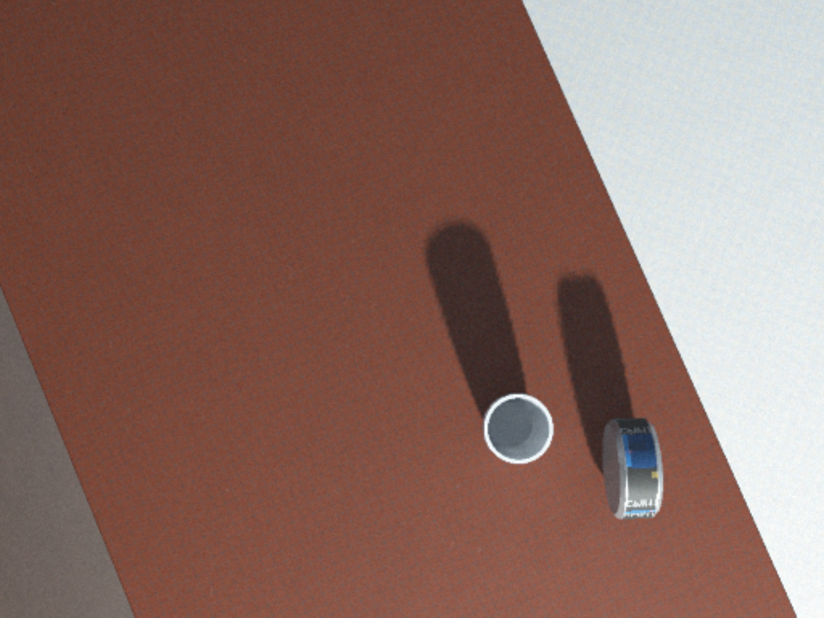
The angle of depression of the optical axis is 86 degrees.
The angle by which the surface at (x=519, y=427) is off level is 0 degrees.
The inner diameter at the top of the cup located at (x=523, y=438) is 51 mm.
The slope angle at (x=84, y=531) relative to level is 90 degrees.
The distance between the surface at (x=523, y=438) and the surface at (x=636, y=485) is 117 mm.
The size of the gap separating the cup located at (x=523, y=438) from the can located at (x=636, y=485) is 53 mm.
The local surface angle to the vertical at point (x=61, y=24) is 90 degrees.
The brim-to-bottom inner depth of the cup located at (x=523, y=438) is 73 mm.
